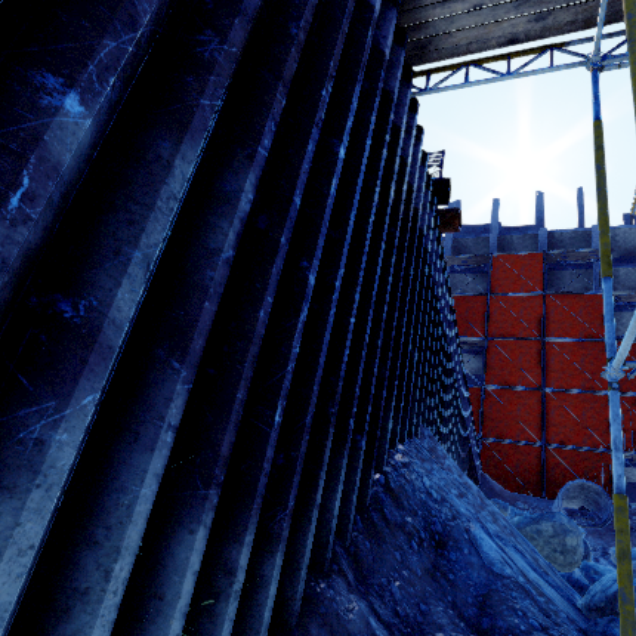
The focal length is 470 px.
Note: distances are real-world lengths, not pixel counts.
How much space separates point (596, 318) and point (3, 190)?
39263mm

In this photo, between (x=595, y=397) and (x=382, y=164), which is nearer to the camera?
(x=382, y=164)

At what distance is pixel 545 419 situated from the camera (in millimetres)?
33939

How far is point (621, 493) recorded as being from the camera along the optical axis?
3468 millimetres

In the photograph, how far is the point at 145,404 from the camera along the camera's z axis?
6.76 feet

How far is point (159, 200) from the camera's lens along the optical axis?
207 cm

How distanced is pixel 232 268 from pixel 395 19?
15.4 feet

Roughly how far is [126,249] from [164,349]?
1.65 ft

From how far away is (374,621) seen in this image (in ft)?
12.0

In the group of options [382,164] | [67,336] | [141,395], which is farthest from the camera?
[382,164]

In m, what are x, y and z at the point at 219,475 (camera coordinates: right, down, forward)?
(-0.52, 0.84, 2.45)

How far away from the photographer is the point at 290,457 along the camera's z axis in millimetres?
3348

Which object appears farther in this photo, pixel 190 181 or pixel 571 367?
pixel 571 367

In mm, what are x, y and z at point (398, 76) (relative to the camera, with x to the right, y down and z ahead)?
(996, -2969, 6125)

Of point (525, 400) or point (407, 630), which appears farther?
point (525, 400)

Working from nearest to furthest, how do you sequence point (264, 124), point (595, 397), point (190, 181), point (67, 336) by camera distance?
point (67, 336) < point (190, 181) < point (264, 124) < point (595, 397)

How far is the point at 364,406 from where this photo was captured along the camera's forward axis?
16.4 ft

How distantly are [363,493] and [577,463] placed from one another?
101 ft

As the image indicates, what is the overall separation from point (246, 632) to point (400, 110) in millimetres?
6107

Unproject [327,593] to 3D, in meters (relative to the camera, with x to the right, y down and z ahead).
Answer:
(0.08, 2.23, 3.66)

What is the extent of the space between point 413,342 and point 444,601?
386cm

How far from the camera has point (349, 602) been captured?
3.68m

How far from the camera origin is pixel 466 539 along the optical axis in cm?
521
